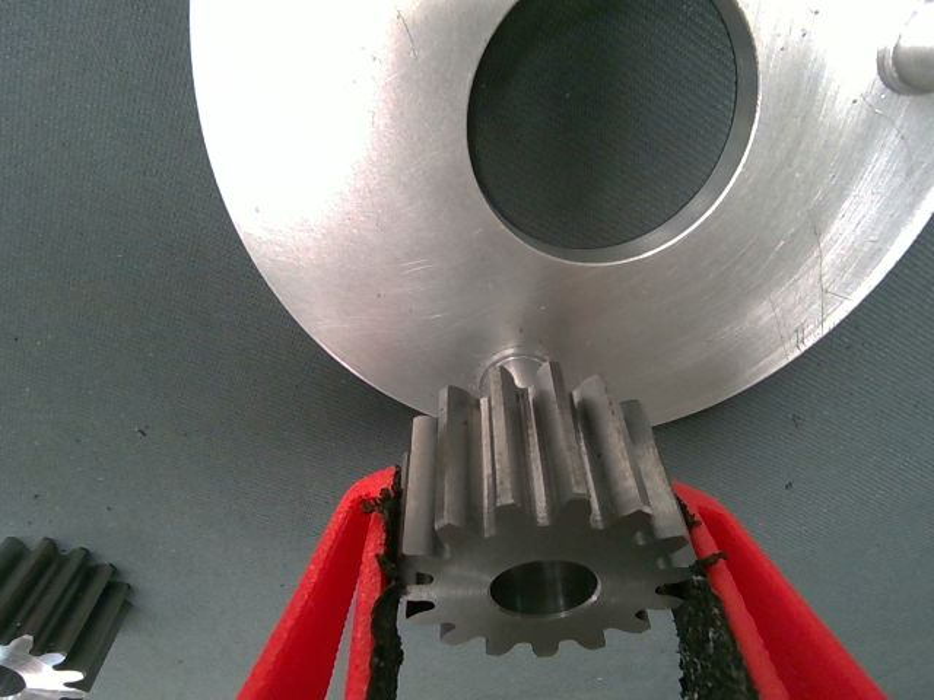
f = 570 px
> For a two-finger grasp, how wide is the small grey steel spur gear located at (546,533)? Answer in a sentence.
It measures about 1.5 inches.
